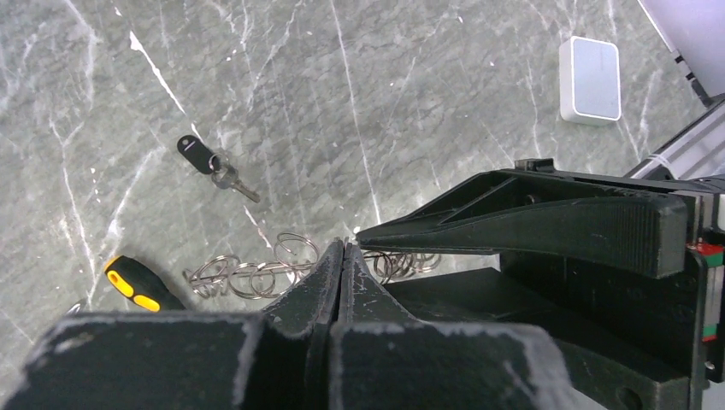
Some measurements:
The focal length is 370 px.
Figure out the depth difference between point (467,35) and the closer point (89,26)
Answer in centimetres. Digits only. 8.5
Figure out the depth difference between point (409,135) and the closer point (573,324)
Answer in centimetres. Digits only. 27.6
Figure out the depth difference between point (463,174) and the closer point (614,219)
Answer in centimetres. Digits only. 31.5
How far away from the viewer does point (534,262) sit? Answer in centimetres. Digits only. 17.4
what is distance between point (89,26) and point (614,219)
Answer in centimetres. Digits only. 47.2
